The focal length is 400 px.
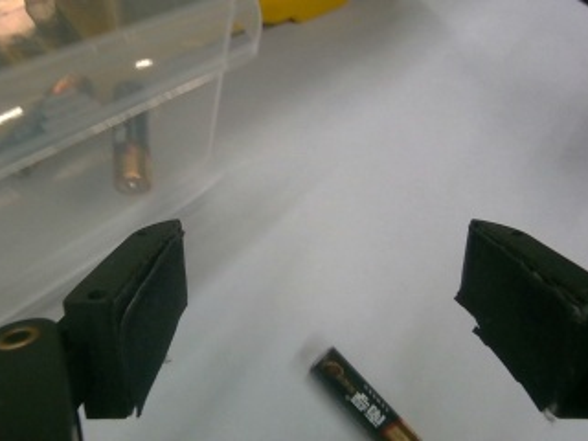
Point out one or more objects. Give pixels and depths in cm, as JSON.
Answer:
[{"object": "battery", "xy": [364, 403], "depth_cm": 15.4}, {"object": "drawer", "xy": [70, 120], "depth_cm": 8.6}]

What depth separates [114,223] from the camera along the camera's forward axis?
0.577 feet

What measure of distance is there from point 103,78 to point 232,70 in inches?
6.39

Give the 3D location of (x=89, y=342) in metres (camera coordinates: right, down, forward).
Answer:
(-0.034, 0.020, 0.065)

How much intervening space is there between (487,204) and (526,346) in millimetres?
178

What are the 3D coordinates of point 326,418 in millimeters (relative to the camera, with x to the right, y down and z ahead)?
(13, 79, 160)

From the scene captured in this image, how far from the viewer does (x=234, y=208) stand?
0.638 ft

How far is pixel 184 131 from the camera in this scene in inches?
8.24

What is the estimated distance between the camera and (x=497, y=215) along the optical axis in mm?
237

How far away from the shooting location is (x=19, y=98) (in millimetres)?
76

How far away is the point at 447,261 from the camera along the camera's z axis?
212 mm

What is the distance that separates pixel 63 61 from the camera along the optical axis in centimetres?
8.1

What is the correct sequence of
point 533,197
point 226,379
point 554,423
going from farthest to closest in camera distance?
point 533,197 > point 554,423 > point 226,379

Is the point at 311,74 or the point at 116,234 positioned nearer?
the point at 116,234

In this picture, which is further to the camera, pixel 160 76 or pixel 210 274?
pixel 210 274

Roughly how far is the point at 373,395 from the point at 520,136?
215 millimetres

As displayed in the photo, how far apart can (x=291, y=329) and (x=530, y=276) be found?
0.114 meters

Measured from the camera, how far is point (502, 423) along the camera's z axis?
17.8 cm
